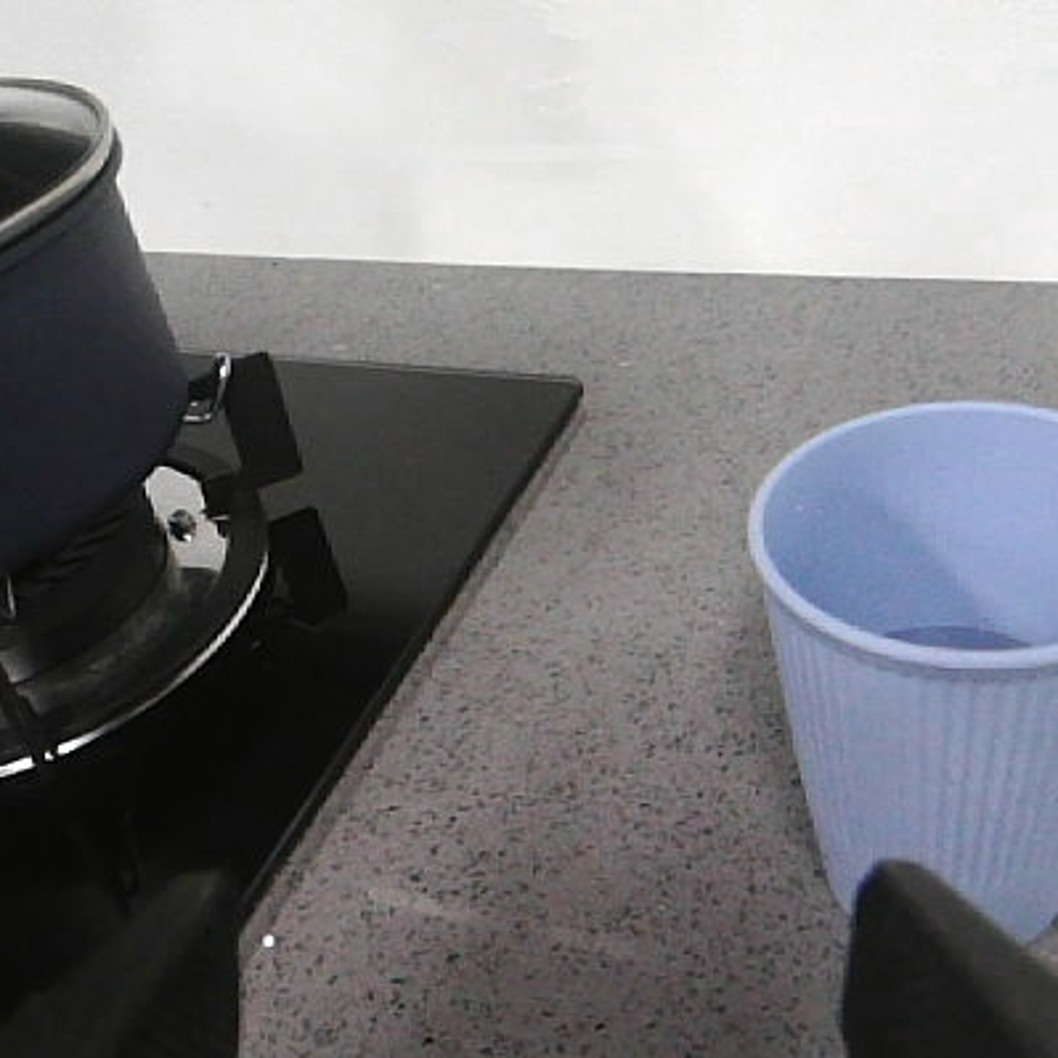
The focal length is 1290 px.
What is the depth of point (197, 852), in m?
0.35
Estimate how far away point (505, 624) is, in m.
0.41
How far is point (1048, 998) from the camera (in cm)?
8.9
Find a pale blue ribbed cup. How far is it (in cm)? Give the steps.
Position in the image: (982, 568)
Edge pixels: (834, 888), (1029, 407)
Apparent size = sqrt((1029 - 834)^2 + (888 - 407)^2) = 519 px
Real size: about 11.5 cm
Depth = focal length * real size / apparent size = 1290 * 11.5 / 519 = 28.6 cm
